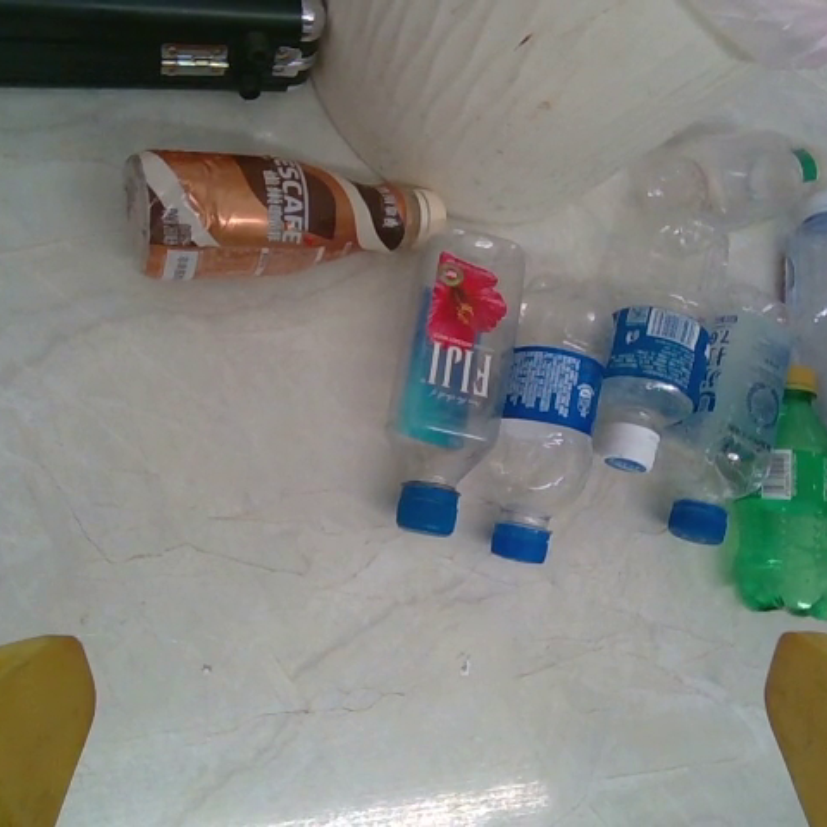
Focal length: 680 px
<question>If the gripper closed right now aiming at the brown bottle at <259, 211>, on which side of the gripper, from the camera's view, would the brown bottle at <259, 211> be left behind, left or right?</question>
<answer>left</answer>
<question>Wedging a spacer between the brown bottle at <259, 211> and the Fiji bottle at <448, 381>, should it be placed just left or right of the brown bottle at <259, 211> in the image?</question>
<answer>right</answer>
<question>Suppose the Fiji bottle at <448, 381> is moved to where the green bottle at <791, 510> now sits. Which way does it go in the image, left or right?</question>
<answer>right</answer>
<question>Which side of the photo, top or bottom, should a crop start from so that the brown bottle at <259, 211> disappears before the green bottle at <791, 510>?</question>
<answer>top</answer>
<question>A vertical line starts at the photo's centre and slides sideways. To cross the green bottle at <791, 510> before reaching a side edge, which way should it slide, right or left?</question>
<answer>right</answer>
